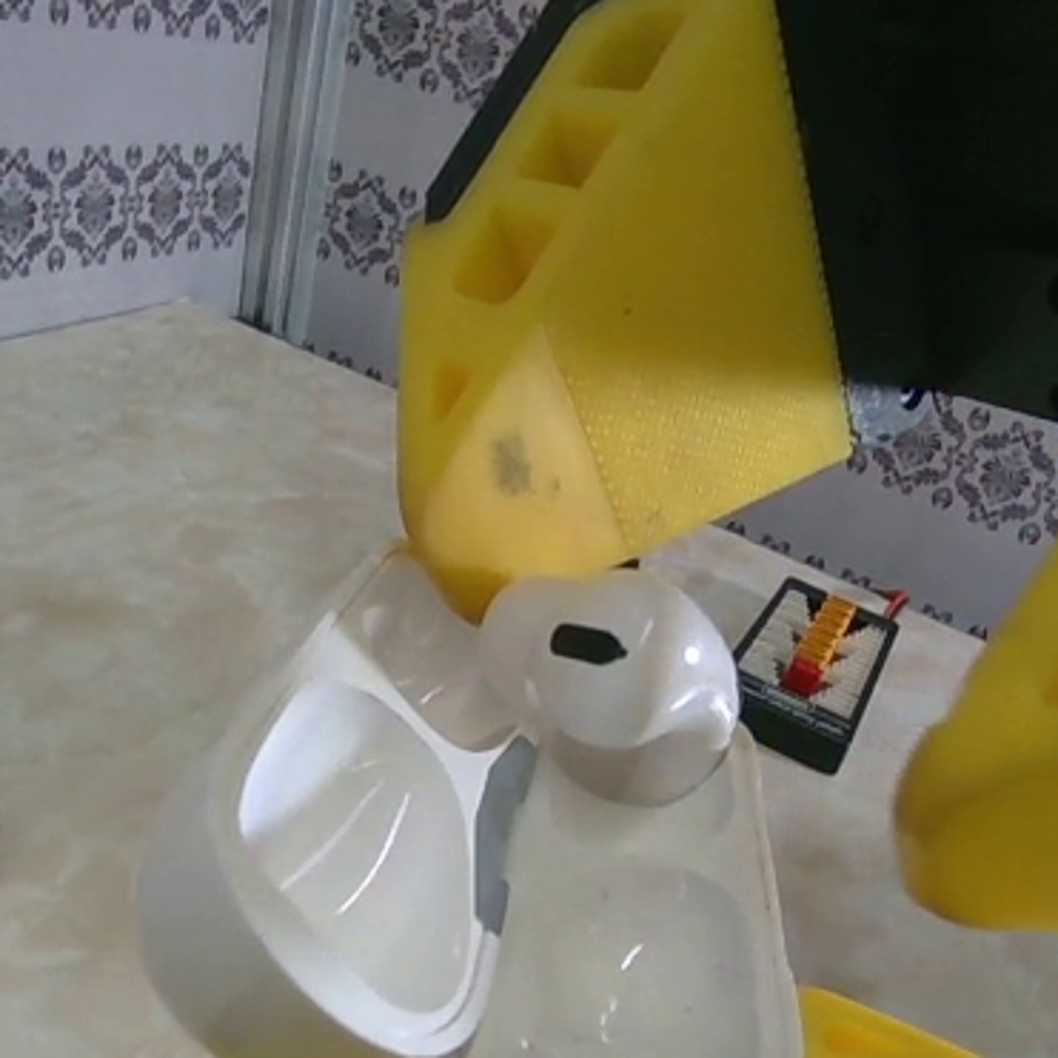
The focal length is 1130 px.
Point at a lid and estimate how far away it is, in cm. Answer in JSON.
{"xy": [286, 990], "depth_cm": 5.6}
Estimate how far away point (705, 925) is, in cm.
7.8
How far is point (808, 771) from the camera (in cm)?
49.7
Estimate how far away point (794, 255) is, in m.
0.118
